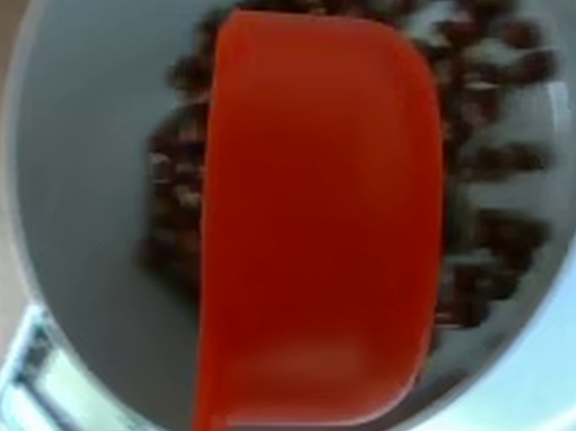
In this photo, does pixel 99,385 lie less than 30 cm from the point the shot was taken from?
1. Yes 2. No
1.
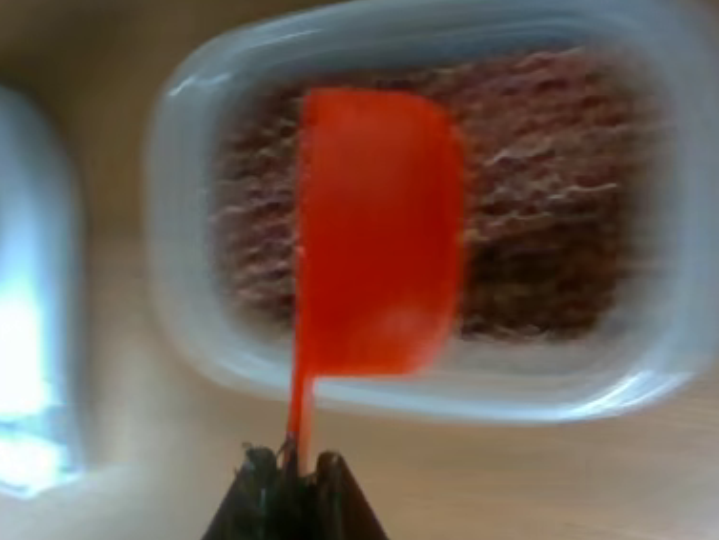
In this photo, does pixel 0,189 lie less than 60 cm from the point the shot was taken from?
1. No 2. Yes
2.
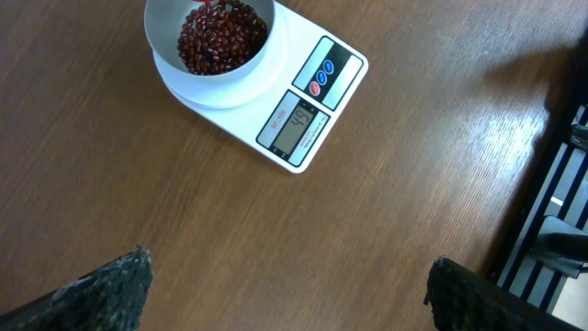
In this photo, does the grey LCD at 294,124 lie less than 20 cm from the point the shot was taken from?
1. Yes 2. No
2.
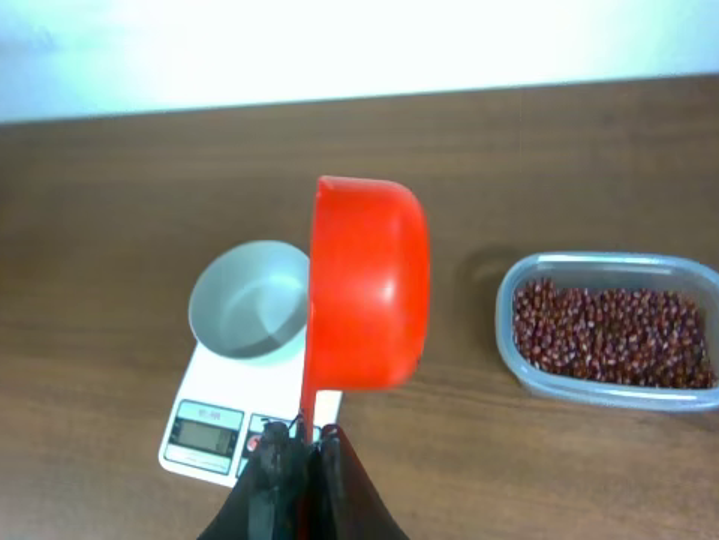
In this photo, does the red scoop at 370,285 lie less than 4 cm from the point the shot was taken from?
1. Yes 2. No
2.
